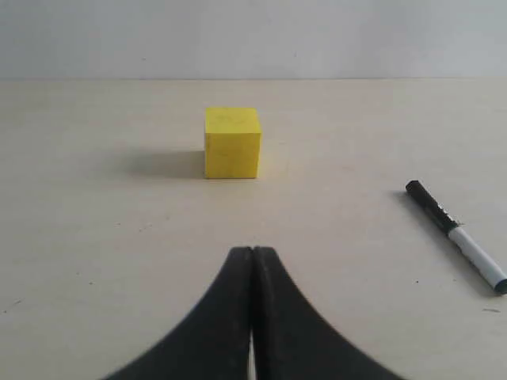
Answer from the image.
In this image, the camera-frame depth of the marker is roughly 38 cm.
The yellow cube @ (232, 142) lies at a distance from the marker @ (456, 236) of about 24 cm.
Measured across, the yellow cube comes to 6 cm.
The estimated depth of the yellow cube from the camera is 41 cm.
